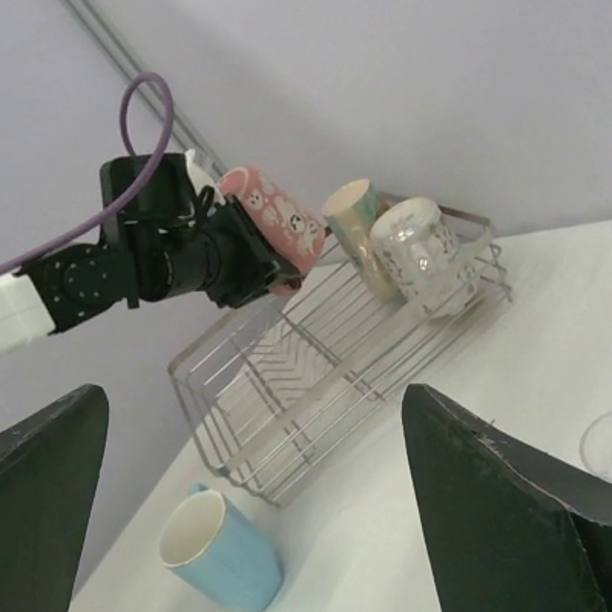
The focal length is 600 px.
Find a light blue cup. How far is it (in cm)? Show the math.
Location: (212, 546)
Opposite edges: (173, 514), (275, 595)
Size in pixels = √((275 − 173)² + (595 − 514)²) = 130 px
True size ≈ 12.6 cm
Depth = focal length × true size ÷ size in pixels = 600 × 12.6 ÷ 130 = 58.2 cm
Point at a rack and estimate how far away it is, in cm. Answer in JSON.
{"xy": [279, 382], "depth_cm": 87.9}
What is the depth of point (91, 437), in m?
0.13
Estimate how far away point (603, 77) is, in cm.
59.3
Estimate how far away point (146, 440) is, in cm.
93.0
